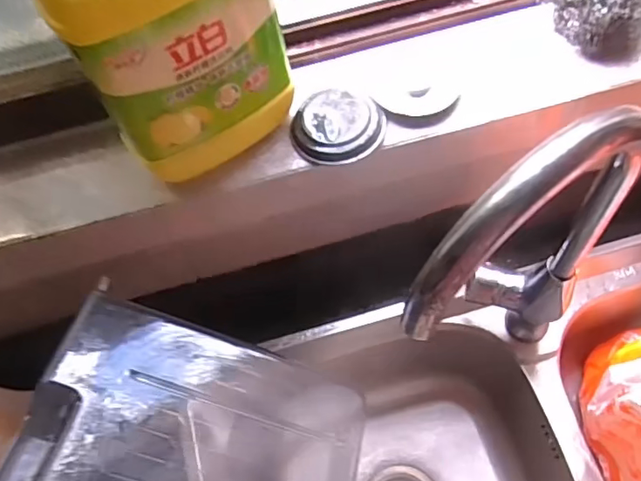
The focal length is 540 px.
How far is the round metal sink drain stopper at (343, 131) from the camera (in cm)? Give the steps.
Endpoints: (289, 125), (385, 125)
Actual span ≈ 8.5 cm
Span in the image = 385 − 289 = 96 px
Depth = focal length × actual span ÷ span in the image = 540 × 8.5 ÷ 96 = 47.8 cm
